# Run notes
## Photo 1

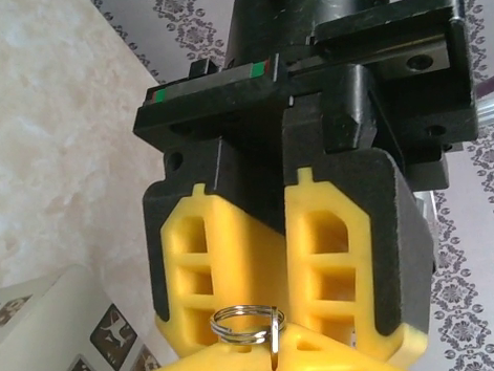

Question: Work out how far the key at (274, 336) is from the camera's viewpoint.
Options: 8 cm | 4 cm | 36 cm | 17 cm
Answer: 8 cm

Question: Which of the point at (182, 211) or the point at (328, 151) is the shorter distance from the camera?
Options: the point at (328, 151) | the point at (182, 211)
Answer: the point at (328, 151)

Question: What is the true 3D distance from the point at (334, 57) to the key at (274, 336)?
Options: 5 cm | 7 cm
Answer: 7 cm

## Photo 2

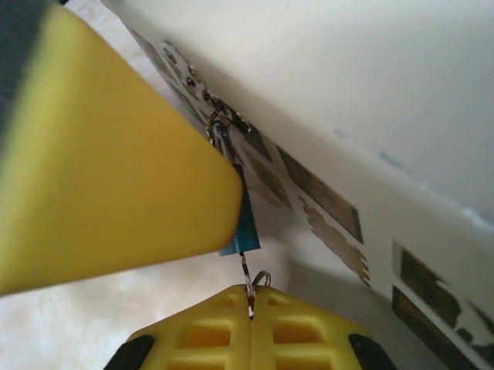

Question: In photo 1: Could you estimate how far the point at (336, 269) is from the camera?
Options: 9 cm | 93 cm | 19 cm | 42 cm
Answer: 9 cm

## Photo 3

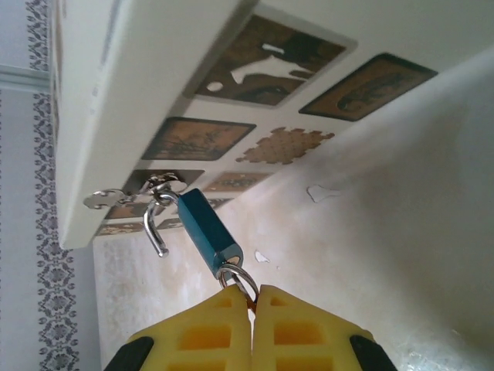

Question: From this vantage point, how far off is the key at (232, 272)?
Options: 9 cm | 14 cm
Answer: 9 cm

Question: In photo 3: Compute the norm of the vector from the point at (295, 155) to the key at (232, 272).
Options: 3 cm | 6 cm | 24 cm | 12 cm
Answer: 6 cm

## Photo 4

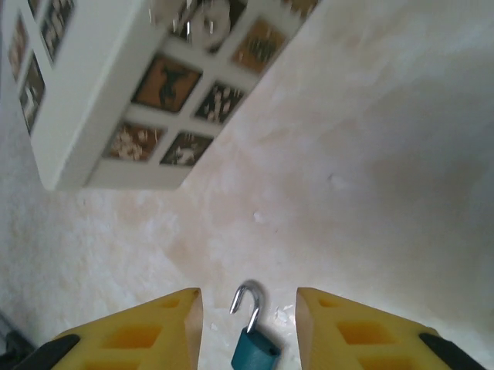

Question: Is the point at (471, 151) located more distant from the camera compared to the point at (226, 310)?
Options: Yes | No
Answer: No

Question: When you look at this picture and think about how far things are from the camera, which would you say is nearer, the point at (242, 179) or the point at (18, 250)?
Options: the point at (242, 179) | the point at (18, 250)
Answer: the point at (242, 179)

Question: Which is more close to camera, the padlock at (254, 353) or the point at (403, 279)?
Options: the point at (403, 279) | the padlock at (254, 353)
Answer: the point at (403, 279)

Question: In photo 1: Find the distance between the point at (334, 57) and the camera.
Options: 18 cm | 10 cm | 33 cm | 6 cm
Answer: 10 cm

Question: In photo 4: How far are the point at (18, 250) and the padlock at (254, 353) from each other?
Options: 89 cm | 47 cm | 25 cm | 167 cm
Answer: 47 cm

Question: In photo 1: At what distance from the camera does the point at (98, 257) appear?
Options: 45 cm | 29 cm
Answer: 45 cm

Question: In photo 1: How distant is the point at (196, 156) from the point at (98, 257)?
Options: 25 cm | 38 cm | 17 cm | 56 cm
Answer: 38 cm

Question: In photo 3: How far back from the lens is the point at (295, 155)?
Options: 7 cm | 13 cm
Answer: 13 cm

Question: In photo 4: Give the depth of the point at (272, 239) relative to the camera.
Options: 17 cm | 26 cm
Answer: 17 cm

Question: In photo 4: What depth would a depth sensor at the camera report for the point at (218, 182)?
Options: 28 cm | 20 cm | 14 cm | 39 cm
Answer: 20 cm

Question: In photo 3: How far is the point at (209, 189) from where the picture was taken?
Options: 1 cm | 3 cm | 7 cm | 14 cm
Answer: 14 cm

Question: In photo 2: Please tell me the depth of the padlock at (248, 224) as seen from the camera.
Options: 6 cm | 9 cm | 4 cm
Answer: 9 cm

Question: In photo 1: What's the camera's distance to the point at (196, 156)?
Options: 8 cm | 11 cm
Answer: 11 cm

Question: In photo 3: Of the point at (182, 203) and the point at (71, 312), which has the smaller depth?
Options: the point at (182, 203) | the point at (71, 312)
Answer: the point at (182, 203)

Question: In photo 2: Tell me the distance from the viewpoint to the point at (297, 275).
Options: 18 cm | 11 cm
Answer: 11 cm

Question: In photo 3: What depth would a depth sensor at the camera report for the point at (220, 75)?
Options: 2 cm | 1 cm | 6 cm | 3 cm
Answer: 6 cm

